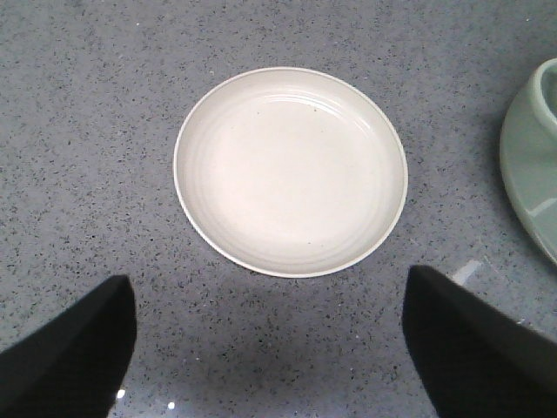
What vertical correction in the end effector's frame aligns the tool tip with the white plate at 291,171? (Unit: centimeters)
5.2 centimeters down
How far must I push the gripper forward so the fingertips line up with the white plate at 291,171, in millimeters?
256 millimeters
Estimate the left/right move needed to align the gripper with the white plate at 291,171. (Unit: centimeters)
2.4 centimeters to the right
